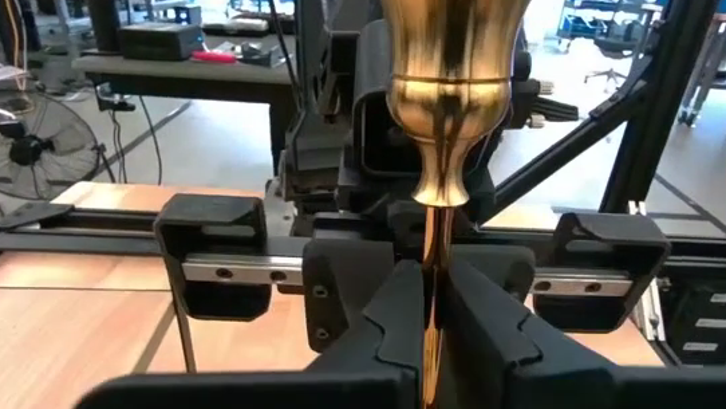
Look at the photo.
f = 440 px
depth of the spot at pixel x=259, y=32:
1072 millimeters.
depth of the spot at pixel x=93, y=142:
2258 millimeters.
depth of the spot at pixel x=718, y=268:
523 millimeters.
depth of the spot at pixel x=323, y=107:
268 millimeters.
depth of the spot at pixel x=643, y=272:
156 millimeters.
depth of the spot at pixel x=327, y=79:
248 millimeters.
